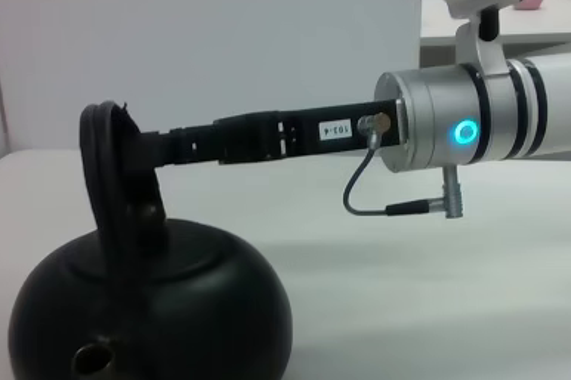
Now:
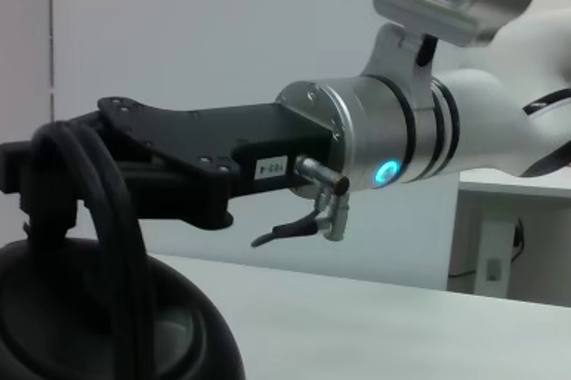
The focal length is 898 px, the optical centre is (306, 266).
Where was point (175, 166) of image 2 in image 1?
moved
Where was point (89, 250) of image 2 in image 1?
moved
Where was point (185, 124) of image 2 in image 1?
moved
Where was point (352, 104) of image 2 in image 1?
moved
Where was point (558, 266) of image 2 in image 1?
hidden
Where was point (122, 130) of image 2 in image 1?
moved
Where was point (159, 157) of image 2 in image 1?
moved
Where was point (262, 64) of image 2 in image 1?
out of view
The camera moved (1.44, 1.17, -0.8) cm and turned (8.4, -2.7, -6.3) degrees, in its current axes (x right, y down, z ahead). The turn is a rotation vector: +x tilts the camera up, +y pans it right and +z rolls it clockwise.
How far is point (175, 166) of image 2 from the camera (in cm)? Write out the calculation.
Same point in image 1: it moved, so can't triangulate
Depth ~ 33.5 cm
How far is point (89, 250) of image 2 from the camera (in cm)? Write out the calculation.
Same point in image 1: it moved, so can't triangulate
Depth ~ 33.7 cm
